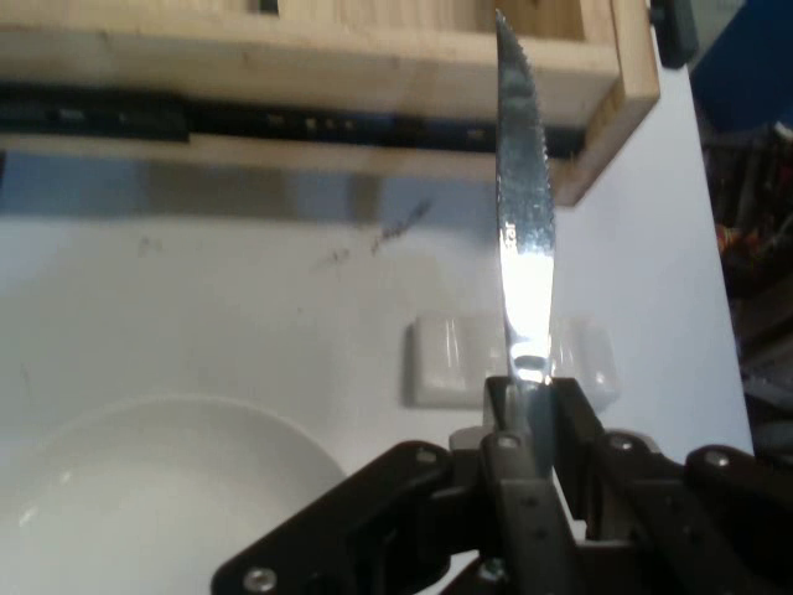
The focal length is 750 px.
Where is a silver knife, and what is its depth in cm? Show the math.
Location: (527, 232)
Edges: (500, 243), (554, 241)
Size in pixels = √((554 - 500)² + (243 - 241)²) = 54 px
Actual size ≈ 1.4 cm
Depth = focal length · actual size / size in pixels = 750 · 1.4 / 54 = 19.4 cm
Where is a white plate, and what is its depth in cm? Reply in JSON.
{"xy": [150, 490], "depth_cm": 33.7}
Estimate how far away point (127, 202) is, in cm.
39.5
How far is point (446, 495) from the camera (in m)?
0.133
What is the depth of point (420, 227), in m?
0.416
